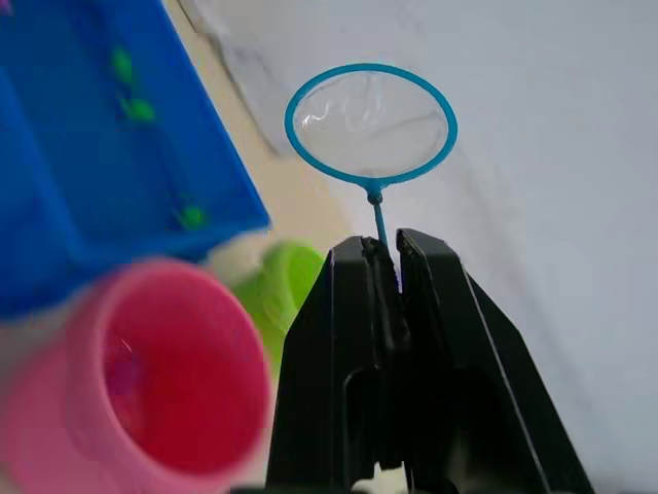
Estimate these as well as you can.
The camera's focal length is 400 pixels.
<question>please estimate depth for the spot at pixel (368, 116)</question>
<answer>18.1 centimeters</answer>
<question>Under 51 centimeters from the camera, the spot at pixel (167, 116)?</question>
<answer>yes</answer>
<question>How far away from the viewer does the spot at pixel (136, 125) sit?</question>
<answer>35.7 centimeters</answer>
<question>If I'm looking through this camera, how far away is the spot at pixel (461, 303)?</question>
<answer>6.5 centimeters</answer>
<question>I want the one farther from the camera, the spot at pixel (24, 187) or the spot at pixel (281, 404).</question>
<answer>the spot at pixel (24, 187)</answer>
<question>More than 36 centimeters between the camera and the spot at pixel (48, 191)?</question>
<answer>no</answer>
